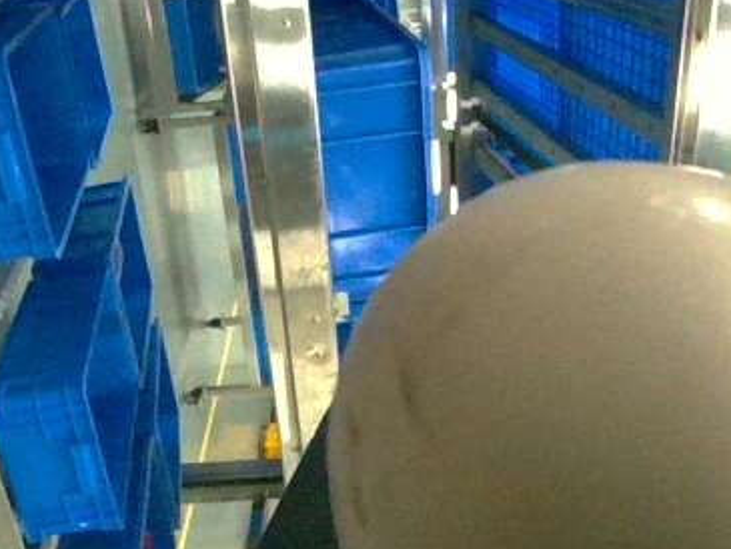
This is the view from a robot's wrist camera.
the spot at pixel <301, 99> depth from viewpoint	96.6 cm
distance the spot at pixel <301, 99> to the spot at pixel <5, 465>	83.0 cm
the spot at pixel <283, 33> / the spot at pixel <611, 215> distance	90.7 cm
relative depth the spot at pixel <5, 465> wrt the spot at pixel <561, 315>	126.8 cm
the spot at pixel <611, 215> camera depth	7.4 cm
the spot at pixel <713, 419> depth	6.3 cm
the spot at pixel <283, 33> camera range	92.9 cm
